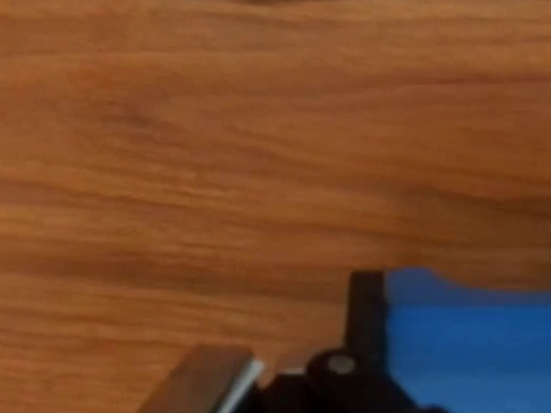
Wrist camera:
Between pixel (275, 350) and pixel (241, 278), what's the distance? Give it in centimeters. Roughly is fine. Say it as you would aloud.
two centimetres
Camera-to-pixel (193, 147) range? Give it in centimeters. Roughly is fine. Say it as you would aloud.
twenty-one centimetres
How far is pixel (193, 147) to pixel (263, 283)? Give it in centimeters. Roughly is fine. Say it as you would aloud.
four centimetres
Distance of pixel (241, 278) from the lens? Give it in centimeters. Roughly is fine. Say it as you would aloud.
twenty-two centimetres
Is pixel (166, 314) set back farther from the camera than pixel (512, 23)? Return a boolean.
true
How far does the camera sit from pixel (263, 283)? Give it in centimeters. Roughly is fine. Say it as you would aloud.
twenty-one centimetres
If I'm looking through this camera, how far away is pixel (365, 356)? Give it in centimeters. Roughly is fine. Say it as you would aloud.
twelve centimetres
